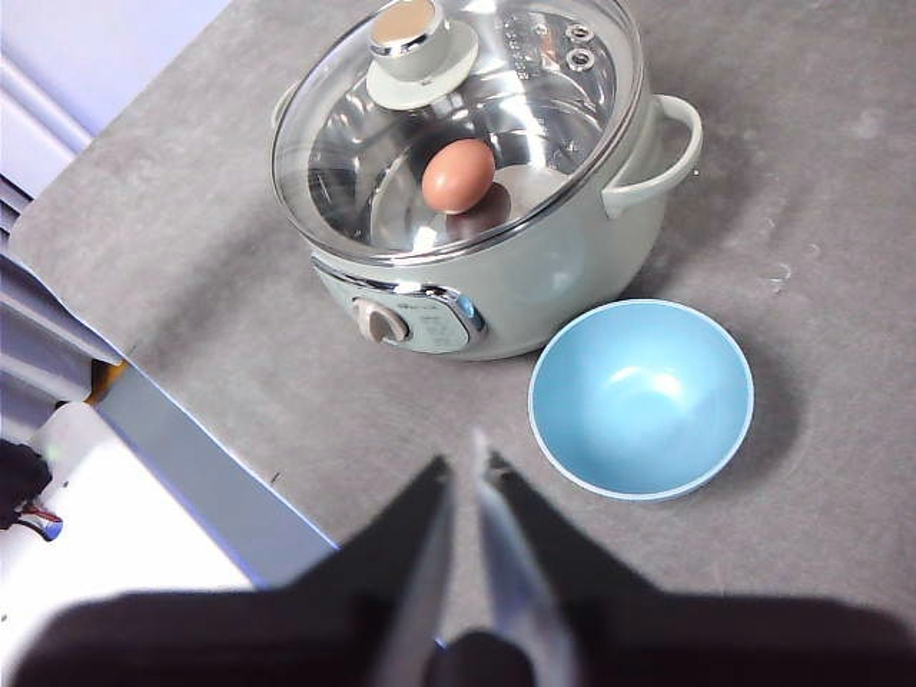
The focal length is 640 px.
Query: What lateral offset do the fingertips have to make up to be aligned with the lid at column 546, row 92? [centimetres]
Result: right 5.5 centimetres
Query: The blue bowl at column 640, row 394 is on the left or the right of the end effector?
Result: right
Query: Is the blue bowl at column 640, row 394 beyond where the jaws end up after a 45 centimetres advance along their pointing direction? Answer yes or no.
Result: no
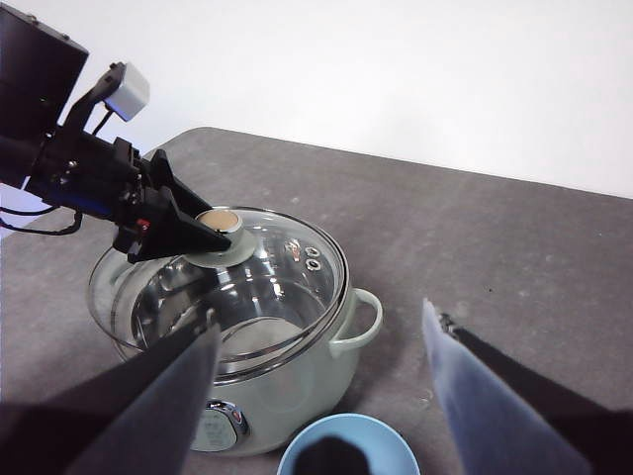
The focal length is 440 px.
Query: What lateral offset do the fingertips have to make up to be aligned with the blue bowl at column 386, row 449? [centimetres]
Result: right 5.6 centimetres
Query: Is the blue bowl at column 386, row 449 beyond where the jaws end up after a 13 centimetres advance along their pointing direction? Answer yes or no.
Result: yes
